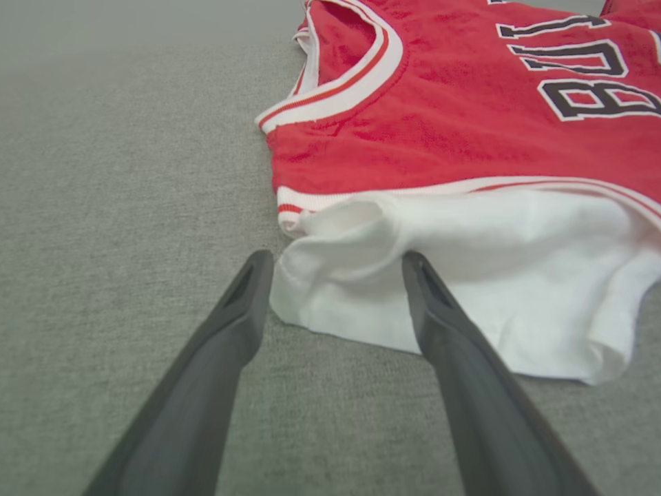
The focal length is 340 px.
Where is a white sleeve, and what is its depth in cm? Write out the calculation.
Location: (527, 275)
Edges: (299, 237), (641, 299)
Size in the image = sqrt((641 - 299)**2 + (299 - 237)**2) = 348 px
Physical size ~ 11.4 cm
Depth = focal length * physical size / size in the image = 340 * 11.4 / 348 = 11.1 cm
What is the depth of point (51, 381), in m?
0.108
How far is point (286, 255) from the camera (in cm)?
11.1
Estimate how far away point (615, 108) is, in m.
0.168
